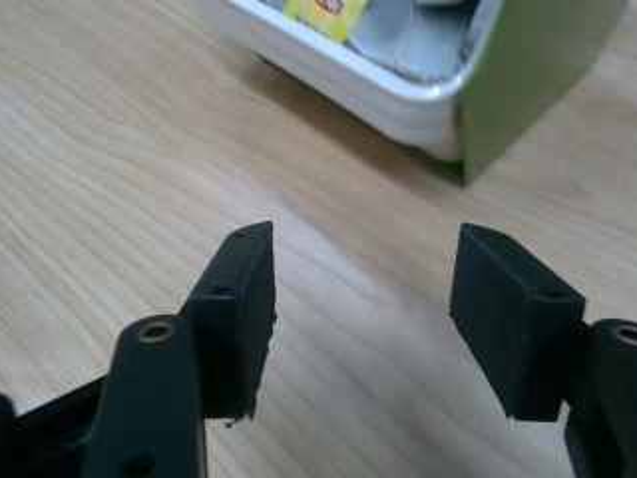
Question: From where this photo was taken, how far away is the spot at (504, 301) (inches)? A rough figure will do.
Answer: I'd estimate 3 in.

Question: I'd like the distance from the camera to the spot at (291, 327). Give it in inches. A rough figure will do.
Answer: I'd say 6 in.

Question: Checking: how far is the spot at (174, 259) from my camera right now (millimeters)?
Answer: Maybe 170 mm.

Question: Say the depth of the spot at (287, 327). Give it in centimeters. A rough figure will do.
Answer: Maybe 15 cm.

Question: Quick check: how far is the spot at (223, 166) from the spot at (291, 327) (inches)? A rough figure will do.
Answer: Approximately 3 in.

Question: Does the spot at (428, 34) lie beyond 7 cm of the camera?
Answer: yes

